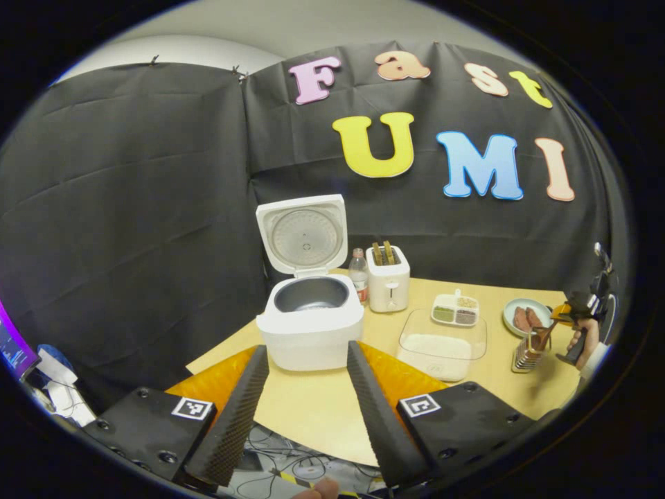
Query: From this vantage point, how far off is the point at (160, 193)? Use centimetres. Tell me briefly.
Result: The distance from the camera to the point at (160, 193) is 70.5 cm.
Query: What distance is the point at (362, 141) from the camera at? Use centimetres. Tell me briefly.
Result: The point at (362, 141) has a depth from the camera of 88.3 cm.
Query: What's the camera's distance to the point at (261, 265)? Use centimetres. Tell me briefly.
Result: The camera sees the point at (261, 265) at a depth of 130.6 cm.
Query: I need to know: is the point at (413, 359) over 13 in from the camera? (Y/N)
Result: Y
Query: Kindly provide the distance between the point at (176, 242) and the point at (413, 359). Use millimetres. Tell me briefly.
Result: The point at (176, 242) and the point at (413, 359) sit about 1022 mm from each other.
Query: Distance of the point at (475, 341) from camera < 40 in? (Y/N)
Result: Y
